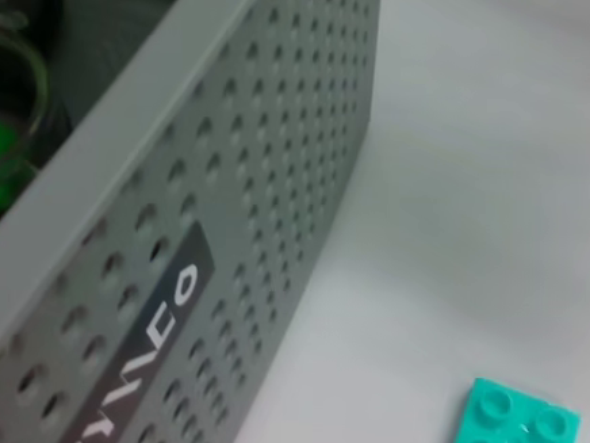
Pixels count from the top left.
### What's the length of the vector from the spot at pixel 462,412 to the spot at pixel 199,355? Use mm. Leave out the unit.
102

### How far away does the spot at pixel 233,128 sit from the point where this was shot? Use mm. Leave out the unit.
160

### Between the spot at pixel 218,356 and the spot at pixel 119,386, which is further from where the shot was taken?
spot at pixel 218,356

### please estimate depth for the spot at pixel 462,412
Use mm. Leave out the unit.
250

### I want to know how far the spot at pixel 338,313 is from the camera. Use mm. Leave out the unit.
269

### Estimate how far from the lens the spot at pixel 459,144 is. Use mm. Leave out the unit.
304

